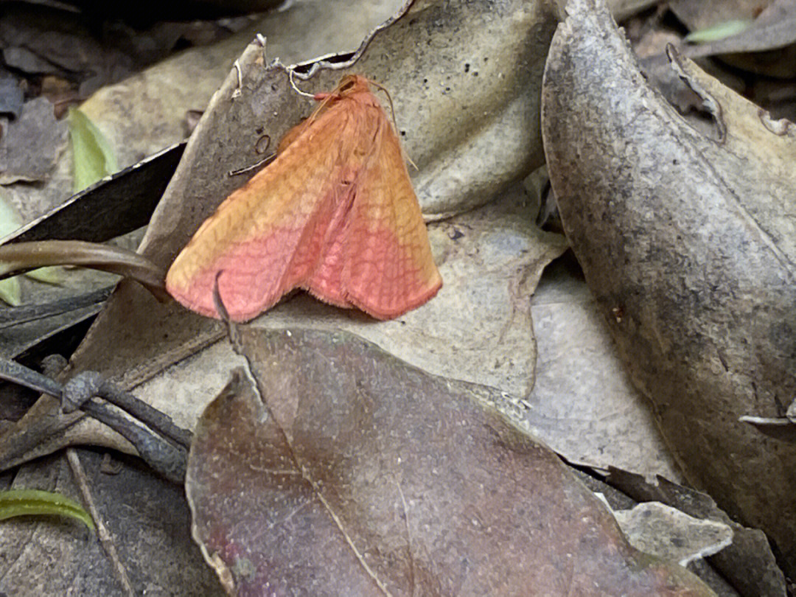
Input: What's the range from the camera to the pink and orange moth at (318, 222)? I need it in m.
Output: 0.133 meters
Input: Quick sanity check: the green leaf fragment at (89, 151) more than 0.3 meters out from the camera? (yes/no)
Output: No
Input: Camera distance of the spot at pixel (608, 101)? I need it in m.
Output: 0.128 meters
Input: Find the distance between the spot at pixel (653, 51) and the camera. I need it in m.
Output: 0.170 meters
